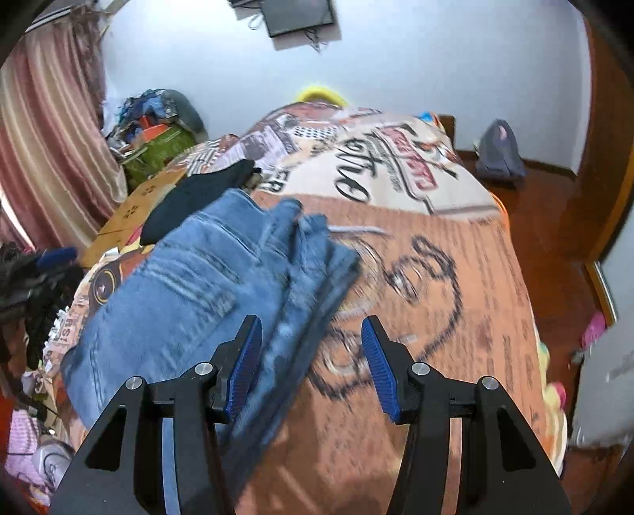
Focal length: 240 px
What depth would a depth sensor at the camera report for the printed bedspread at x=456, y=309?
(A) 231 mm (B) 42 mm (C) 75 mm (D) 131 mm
A
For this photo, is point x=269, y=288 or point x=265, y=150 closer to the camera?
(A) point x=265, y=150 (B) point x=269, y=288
B
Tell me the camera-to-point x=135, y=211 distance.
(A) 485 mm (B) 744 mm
B
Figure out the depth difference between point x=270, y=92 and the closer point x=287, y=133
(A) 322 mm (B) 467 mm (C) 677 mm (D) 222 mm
C
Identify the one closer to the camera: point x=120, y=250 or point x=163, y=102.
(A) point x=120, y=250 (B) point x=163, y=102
A
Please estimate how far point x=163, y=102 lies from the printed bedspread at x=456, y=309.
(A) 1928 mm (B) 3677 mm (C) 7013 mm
A
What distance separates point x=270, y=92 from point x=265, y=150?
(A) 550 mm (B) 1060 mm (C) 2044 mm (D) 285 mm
B
